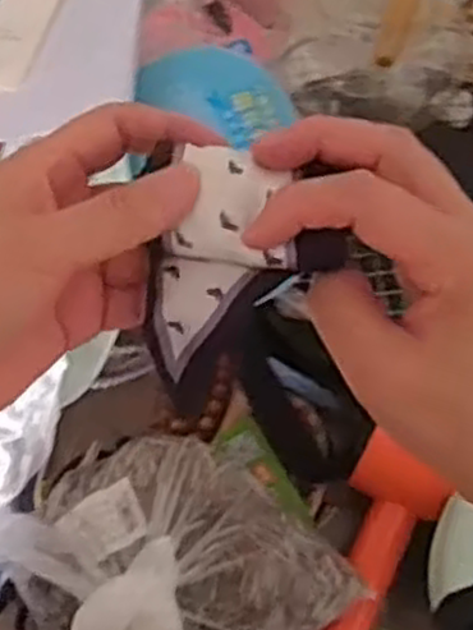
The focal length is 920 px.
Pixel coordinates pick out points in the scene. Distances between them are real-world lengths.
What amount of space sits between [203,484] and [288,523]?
2.28 inches

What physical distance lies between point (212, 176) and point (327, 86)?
14.34 inches

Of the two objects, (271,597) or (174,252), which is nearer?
(174,252)

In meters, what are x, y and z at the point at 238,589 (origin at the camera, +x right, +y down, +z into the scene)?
(0.001, 0.164, 0.578)

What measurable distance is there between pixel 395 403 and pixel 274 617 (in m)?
0.328

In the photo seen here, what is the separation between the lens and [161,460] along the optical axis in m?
0.600

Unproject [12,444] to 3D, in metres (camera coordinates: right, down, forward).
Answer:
(-0.148, 0.084, 0.619)

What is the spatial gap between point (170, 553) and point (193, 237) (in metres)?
0.303

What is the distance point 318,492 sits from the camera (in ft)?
2.113

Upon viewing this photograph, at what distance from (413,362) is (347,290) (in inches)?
1.22

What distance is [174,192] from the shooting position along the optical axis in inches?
11.86

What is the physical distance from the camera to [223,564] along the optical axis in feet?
1.904

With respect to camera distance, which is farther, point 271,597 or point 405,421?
point 271,597

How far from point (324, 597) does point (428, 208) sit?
0.368 meters

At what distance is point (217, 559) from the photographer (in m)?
0.581

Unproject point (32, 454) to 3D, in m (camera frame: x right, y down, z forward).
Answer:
(-0.136, 0.092, 0.626)

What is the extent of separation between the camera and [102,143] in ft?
1.061

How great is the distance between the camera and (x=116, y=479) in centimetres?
60.4

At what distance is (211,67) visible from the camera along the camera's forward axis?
0.657 metres

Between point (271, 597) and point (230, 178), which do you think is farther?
point (271, 597)

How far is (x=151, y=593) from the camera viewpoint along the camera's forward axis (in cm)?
55.1
